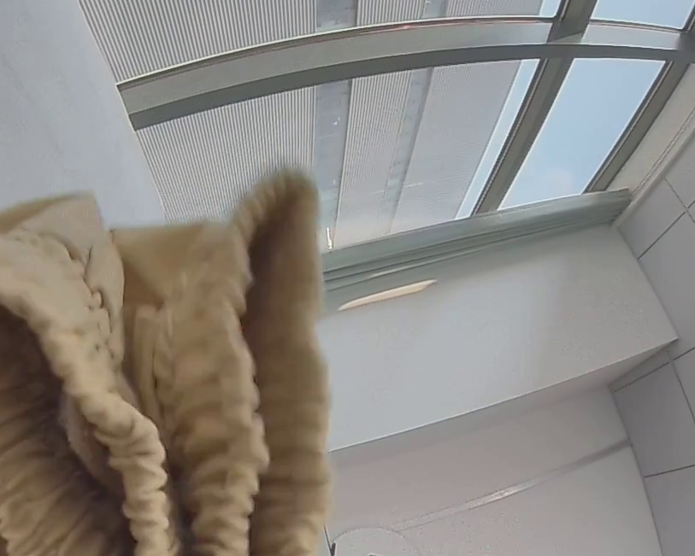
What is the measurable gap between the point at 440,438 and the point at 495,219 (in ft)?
3.93

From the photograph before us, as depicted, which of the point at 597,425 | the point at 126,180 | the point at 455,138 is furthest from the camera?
the point at 597,425

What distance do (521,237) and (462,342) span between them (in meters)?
0.71

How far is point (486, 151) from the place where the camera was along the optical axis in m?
2.09

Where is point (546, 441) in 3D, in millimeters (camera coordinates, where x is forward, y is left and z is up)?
(2773, -1333, -984)

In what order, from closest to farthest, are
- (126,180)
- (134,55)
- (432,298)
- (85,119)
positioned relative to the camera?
(85,119) < (126,180) < (134,55) < (432,298)

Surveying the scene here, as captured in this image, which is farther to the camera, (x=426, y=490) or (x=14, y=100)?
(x=426, y=490)

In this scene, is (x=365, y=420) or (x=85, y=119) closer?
(x=85, y=119)

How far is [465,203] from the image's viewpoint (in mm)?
2365

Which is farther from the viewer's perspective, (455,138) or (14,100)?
(455,138)

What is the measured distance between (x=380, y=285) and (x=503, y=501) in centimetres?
156.7

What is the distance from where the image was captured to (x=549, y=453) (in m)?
2.75

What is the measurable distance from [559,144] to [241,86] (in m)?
1.71

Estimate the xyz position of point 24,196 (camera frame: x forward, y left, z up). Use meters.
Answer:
(0.295, 0.253, 0.078)

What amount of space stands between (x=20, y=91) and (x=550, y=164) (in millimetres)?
2511

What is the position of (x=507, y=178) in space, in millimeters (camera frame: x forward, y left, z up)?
(2347, -827, 513)

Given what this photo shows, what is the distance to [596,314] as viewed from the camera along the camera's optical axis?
7.893 feet

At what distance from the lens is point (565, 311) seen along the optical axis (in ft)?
7.82

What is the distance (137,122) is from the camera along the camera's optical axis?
120.6 cm

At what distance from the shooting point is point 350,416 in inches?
78.28

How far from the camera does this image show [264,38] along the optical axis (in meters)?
1.30

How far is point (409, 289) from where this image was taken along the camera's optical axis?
2320mm

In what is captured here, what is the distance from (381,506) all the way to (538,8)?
8.181 ft
